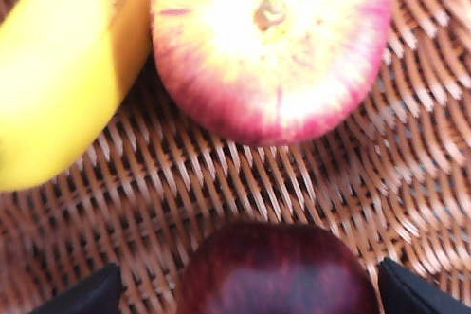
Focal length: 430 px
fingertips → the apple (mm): 65
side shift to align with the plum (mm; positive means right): +5
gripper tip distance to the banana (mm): 76
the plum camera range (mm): 107
